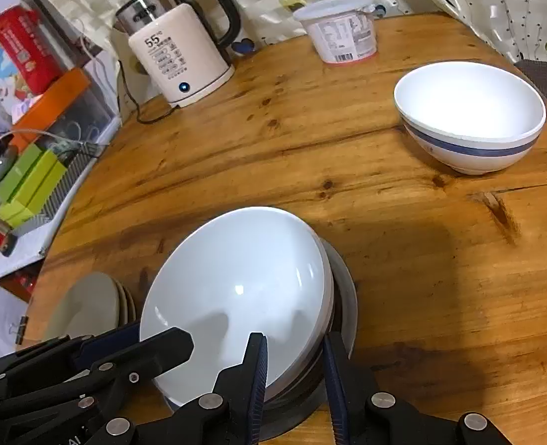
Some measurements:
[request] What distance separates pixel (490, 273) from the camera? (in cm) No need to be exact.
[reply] Approximately 15 cm
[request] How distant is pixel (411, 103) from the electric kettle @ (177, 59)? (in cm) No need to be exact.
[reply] Approximately 42 cm
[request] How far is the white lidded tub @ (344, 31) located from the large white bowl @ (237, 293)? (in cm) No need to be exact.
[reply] Approximately 36 cm
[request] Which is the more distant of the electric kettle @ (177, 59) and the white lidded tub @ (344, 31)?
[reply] The electric kettle
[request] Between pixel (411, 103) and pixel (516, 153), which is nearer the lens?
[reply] Pixel (516, 153)
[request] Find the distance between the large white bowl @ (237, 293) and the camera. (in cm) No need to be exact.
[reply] Approximately 18 cm
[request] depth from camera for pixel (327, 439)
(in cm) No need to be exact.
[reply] Approximately 13 cm
